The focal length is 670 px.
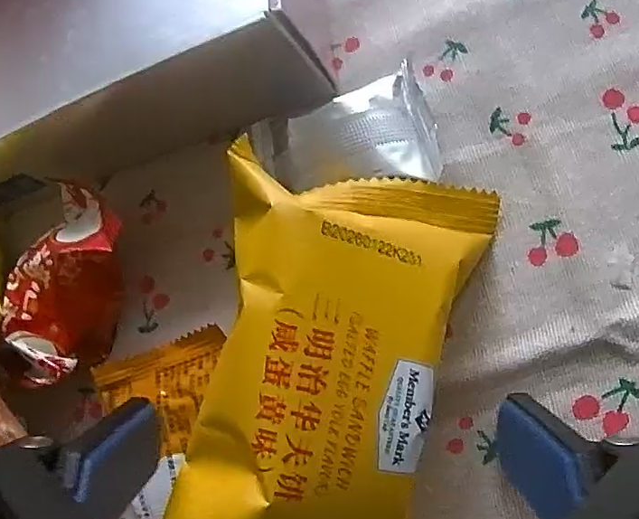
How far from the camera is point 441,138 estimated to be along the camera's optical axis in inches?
7.37

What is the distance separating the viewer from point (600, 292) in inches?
6.21

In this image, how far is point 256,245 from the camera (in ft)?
0.478

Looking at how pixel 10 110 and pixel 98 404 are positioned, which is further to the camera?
pixel 10 110

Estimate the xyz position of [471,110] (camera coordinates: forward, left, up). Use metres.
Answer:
(0.185, -0.043, 0.042)

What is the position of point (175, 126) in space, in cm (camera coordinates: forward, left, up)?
(20.7, 4.5, 4.2)

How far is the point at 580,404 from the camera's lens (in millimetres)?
155

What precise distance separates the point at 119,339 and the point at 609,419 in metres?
0.150

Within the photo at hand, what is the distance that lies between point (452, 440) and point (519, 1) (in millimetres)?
128

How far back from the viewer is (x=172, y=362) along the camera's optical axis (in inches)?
7.36

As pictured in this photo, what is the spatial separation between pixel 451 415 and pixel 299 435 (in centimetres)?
5.1

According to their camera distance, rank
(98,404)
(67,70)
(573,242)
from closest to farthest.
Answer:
(573,242), (98,404), (67,70)

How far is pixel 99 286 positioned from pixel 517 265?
0.121 meters

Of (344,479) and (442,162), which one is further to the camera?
(442,162)

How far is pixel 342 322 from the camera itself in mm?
140

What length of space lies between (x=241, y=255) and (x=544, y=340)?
0.077 m

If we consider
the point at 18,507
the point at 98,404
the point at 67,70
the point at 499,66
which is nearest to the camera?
the point at 18,507

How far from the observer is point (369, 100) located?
177mm

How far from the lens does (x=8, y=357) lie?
19.8cm

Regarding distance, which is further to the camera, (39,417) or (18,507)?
(39,417)

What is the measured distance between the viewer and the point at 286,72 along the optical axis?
18.9 centimetres

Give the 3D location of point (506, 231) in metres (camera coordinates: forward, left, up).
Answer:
(0.173, -0.049, 0.007)
